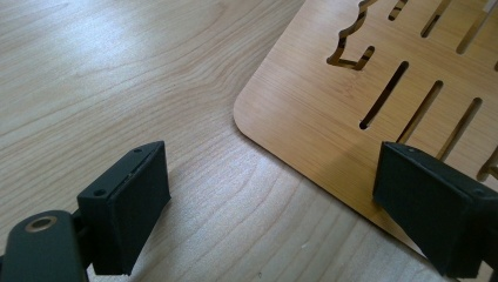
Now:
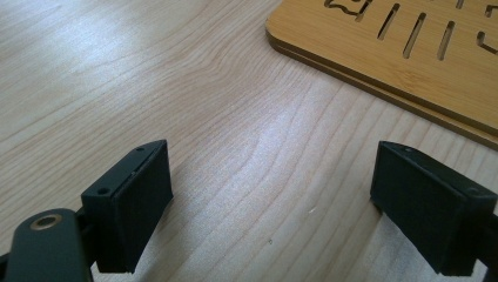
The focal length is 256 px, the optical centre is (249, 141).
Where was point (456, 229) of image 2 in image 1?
on the gripper
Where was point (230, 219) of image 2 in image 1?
[221, 247]
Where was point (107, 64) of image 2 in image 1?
[109, 69]
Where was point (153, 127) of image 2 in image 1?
[150, 141]
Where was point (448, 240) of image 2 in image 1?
on the gripper
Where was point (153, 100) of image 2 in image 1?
[153, 113]
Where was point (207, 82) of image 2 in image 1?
[210, 100]
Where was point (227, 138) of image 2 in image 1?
[225, 160]
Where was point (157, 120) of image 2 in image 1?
[156, 134]
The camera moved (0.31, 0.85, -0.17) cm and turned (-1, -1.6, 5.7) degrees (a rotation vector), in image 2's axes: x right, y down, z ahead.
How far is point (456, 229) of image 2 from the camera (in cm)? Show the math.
Match in image 1: it moves with the camera, so can't triangulate
Depth by eye ~ 5.8 cm
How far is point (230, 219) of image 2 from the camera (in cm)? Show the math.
Match in image 1: (221, 247)
Lens distortion: small
With the camera's turn undone = (221, 247) rotated by (1, 1.6, -5.7) degrees = (239, 243)
Shift in y = 243 - 219 = 24 px
Pixels from centre = 243 - 141 = 102 px
Depth = (focal length * move down - pixels from centre * move ahead) / shift = (256 * 0.85 - 102 * (-0.17)) / 24 = (217.6 - (-17.34)) / 24 = 234.94 / 24 = 9.8 cm
